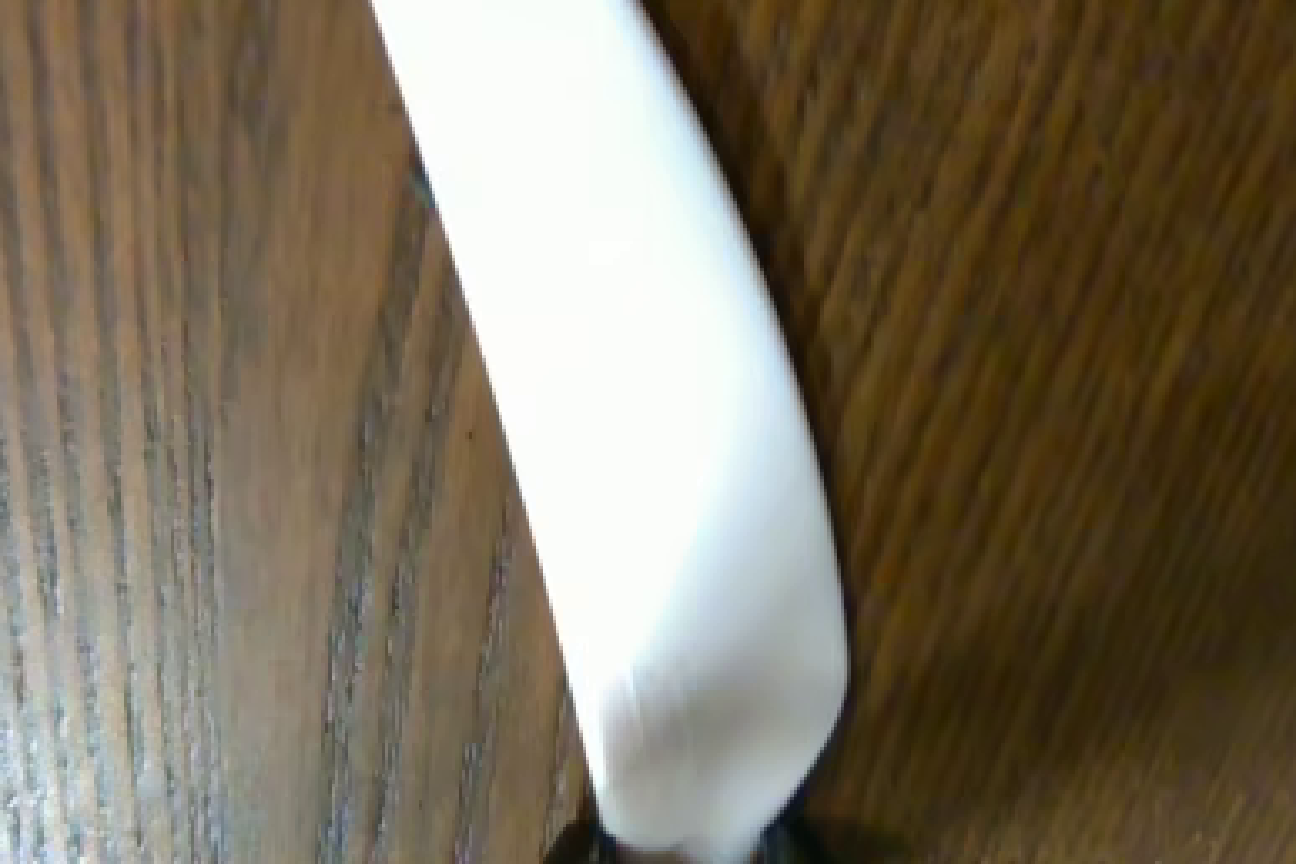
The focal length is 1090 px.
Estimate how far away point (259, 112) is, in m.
0.07
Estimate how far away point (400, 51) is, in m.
0.07
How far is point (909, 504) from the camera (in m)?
0.09
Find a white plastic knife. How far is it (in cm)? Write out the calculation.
Pixel: (617, 303)
Endpoints: (522, 494), (804, 420)
Span in pixels = sqrt((804 - 522)**2 + (494 - 420)**2) = 292 px
Actual span ~ 2.2 cm
Distance = focal length * actual span / span in pixels = 1090 * 2.2 / 292 = 8.2 cm
